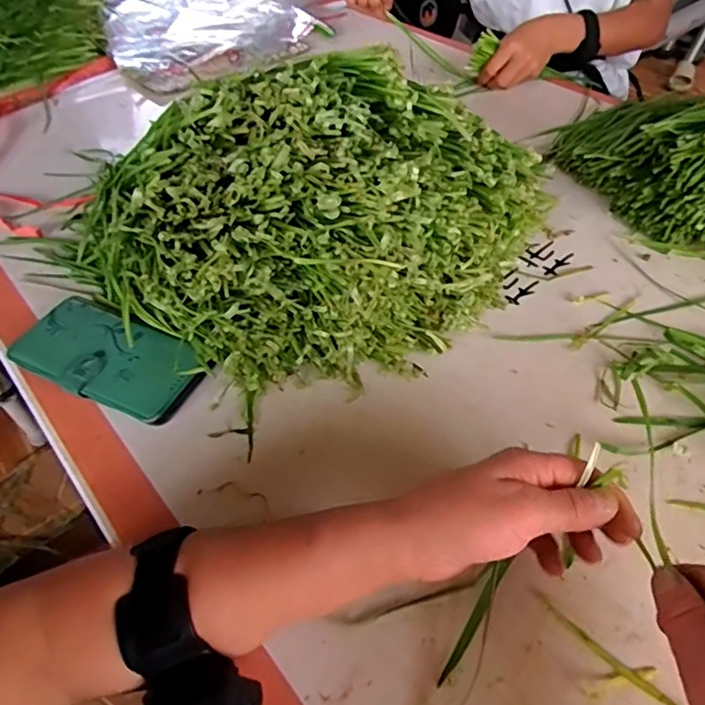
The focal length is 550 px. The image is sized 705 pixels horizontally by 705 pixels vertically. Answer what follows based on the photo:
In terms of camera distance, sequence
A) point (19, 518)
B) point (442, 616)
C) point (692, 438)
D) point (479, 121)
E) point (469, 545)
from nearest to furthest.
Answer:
point (469, 545), point (442, 616), point (692, 438), point (479, 121), point (19, 518)

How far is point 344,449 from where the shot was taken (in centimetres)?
41.8

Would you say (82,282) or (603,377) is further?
(82,282)

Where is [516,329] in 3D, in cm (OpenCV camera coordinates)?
(14.4, -2.0, 46.7)

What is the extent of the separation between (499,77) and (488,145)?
290 millimetres

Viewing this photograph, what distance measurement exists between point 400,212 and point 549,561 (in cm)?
25.8

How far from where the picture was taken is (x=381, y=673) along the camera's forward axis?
12.74 inches

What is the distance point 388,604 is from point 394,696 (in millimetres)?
45

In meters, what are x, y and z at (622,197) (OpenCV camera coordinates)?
(0.283, -0.162, 0.540)

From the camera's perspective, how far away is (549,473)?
297mm

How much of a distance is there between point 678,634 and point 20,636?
310mm

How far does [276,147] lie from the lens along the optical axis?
40.5 centimetres

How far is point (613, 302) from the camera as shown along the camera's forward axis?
18.57 inches

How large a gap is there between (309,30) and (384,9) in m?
0.327

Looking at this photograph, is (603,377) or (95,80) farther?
(95,80)

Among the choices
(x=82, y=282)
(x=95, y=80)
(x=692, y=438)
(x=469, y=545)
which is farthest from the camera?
(x=95, y=80)

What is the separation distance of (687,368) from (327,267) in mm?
295

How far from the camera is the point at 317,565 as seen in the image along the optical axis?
292mm

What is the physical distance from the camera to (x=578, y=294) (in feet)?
1.585

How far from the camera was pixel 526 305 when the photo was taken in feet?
1.588

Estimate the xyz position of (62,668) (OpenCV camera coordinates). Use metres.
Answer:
(-0.142, 0.155, 0.301)

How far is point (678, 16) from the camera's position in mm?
2057

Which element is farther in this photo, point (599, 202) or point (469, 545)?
point (599, 202)
